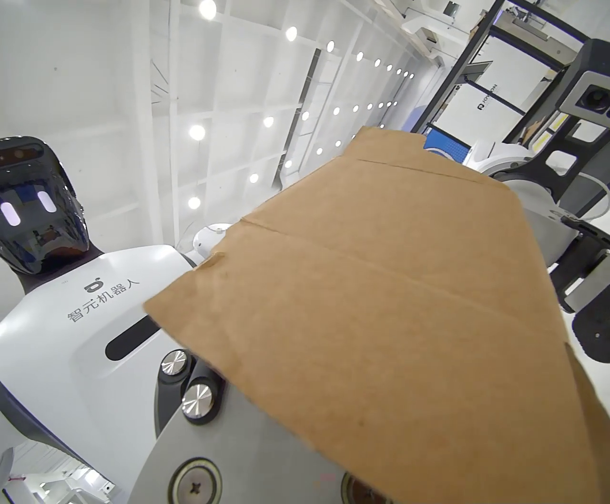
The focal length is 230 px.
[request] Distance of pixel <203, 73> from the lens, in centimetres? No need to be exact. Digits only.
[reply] 280
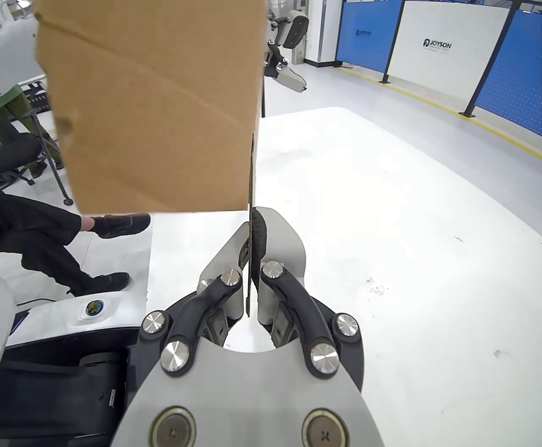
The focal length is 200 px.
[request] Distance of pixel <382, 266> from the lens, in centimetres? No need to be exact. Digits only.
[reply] 26
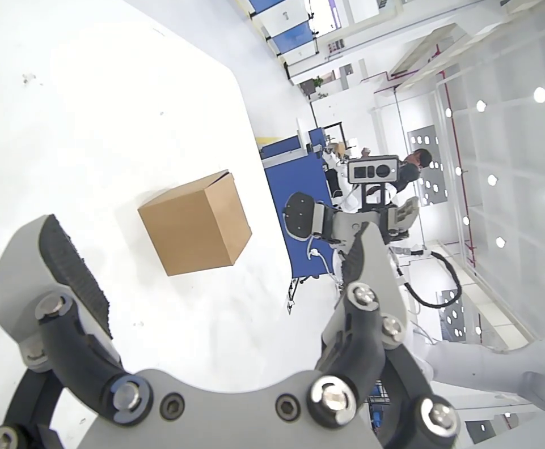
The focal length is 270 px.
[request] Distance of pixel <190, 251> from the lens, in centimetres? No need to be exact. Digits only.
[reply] 26
